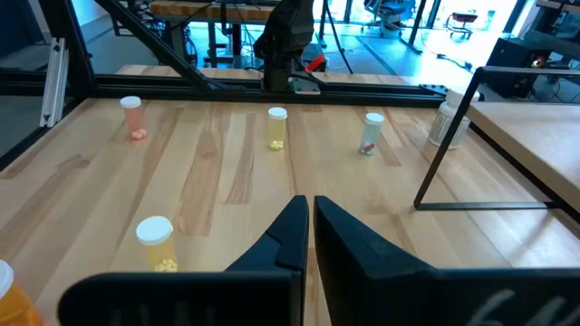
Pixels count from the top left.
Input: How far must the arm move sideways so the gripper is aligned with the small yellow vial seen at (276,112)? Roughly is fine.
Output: Best guess: 3 centimeters to the left.
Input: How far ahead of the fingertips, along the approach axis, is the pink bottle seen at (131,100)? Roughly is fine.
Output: 33 centimeters from the fingertips.
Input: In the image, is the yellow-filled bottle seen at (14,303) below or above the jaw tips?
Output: In the image, the yellow-filled bottle seen at (14,303) is below the jaw tips.
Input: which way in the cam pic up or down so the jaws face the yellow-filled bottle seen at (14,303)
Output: Down.
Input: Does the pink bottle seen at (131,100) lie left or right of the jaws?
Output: That's left.
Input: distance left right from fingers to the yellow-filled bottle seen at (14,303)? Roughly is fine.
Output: Roughly 20 centimeters to the left.
